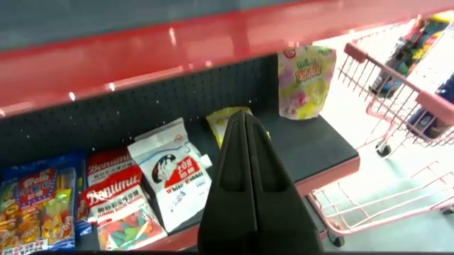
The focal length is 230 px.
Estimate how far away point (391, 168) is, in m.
1.119
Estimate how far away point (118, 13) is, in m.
0.180
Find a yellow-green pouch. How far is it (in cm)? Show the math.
Position in the image: (305, 78)
Endpoints: (278, 82), (330, 82)
Apparent span = 330 - 278 = 52 px
Real span: about 15.2 cm
Depth = focal length * real span / apparent span = 230 * 15.2 / 52 = 67.2 cm
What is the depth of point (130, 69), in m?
0.185
